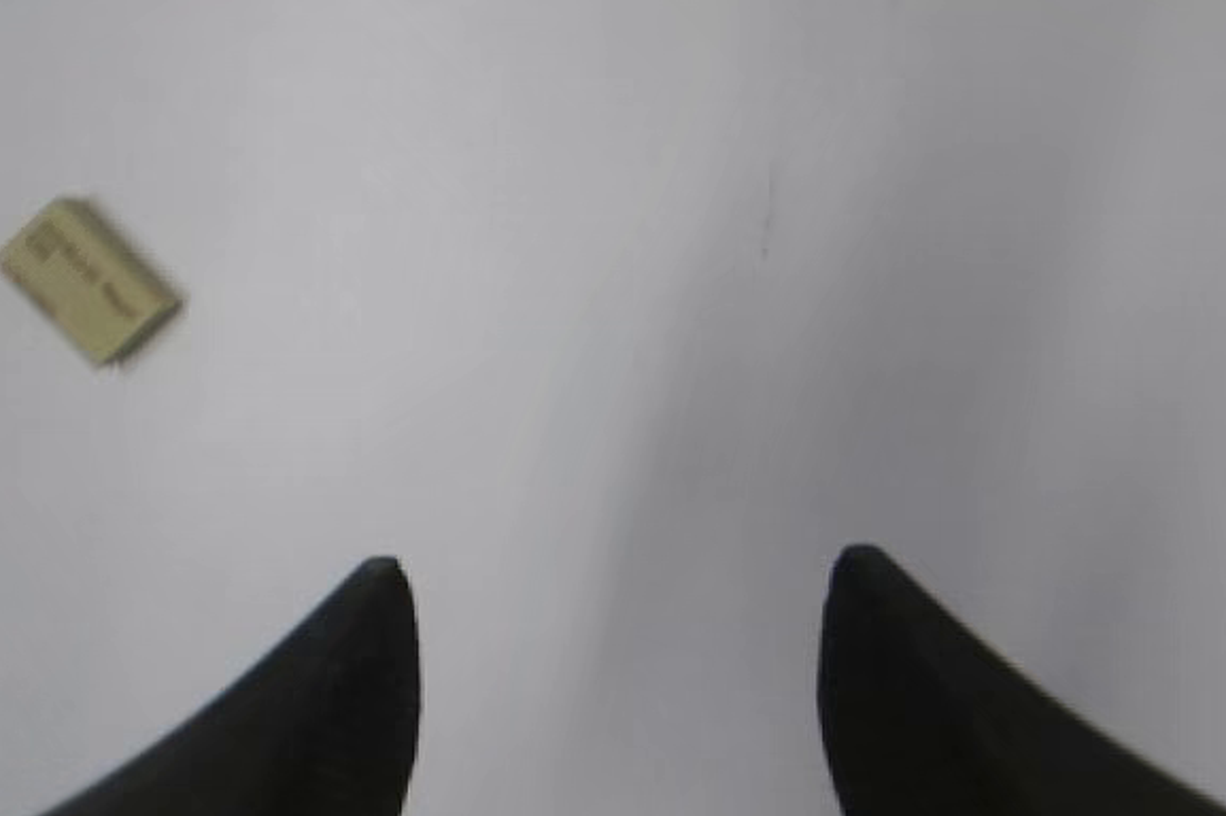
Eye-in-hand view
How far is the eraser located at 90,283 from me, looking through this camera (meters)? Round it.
Its depth is about 0.23m.
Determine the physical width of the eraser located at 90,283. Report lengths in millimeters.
Close to 24mm.
